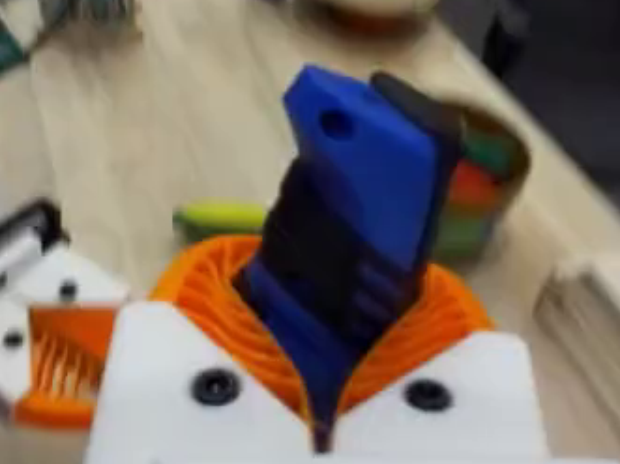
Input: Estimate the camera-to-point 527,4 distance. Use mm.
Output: 1615mm
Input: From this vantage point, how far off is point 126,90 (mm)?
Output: 769mm
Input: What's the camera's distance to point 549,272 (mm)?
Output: 674mm
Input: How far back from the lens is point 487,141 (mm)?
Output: 653mm
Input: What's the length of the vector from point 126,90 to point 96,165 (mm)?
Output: 130mm
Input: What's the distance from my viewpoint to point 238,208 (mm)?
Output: 627mm
